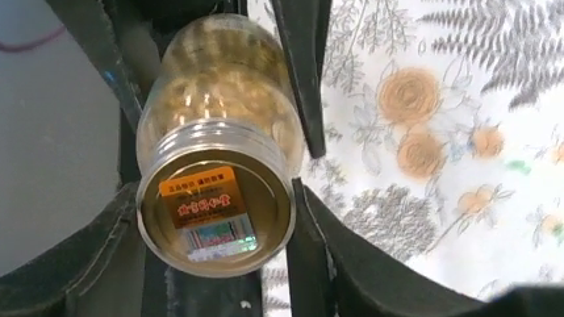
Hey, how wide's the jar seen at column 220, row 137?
5.1cm

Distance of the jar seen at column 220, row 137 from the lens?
12.2cm

